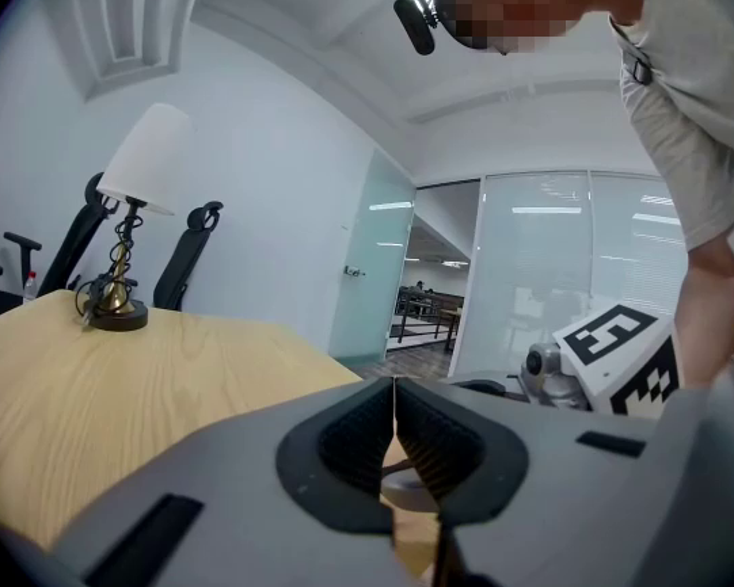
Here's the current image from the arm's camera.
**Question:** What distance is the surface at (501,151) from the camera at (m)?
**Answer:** The depth is 1.67 metres.

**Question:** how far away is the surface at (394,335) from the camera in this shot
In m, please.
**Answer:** Somewhere near 3.47 metres.

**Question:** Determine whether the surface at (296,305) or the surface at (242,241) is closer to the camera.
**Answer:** Going with the surface at (242,241).

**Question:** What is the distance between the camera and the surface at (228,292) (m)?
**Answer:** Estimated at 1.31 metres.

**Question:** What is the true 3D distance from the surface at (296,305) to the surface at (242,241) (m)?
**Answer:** They're about 0.65 metres apart.

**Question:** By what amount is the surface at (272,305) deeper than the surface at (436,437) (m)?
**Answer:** 1.46 metres farther.

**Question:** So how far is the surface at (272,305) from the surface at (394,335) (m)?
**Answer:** About 2.35 metres, straight-line.

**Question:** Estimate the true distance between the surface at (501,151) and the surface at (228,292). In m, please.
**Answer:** Straight line: 2.90 metres.

